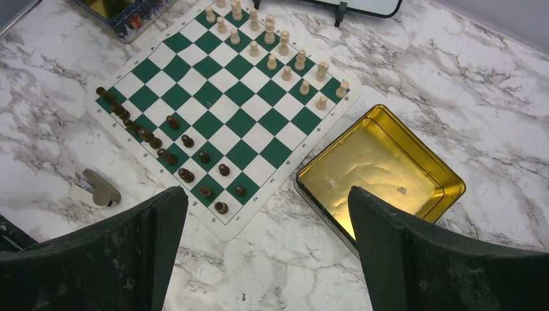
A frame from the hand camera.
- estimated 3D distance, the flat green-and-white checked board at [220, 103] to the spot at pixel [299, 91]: 0.132 m
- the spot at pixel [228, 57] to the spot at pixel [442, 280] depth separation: 0.417 m
